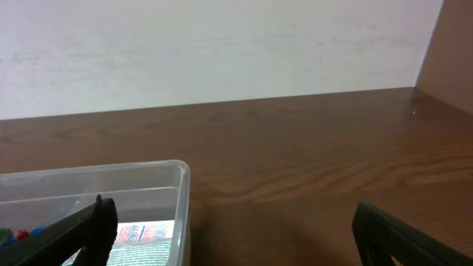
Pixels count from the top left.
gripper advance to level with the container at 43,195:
15.1 cm
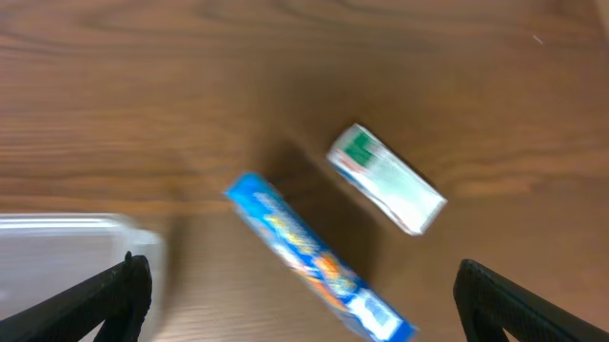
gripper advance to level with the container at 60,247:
17.5 cm
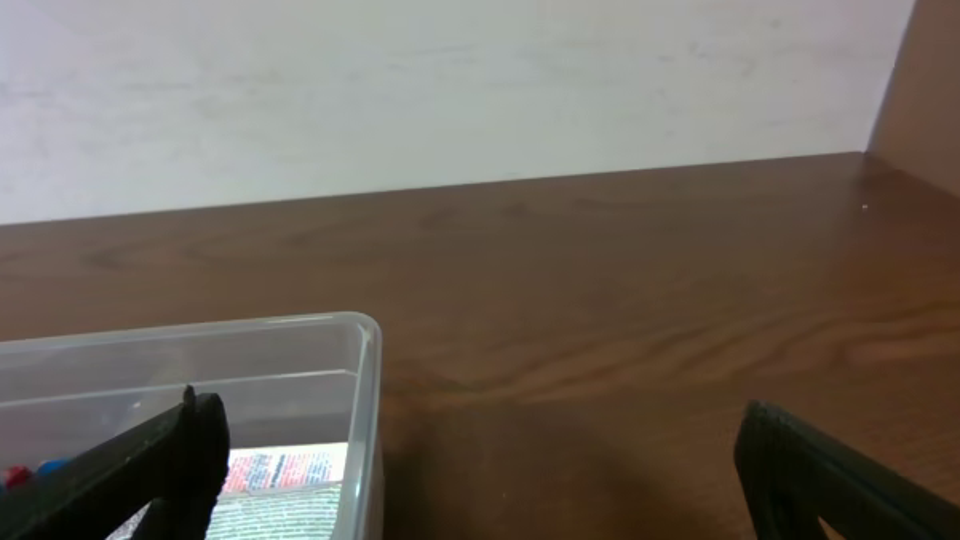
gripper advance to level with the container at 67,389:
15.0 cm
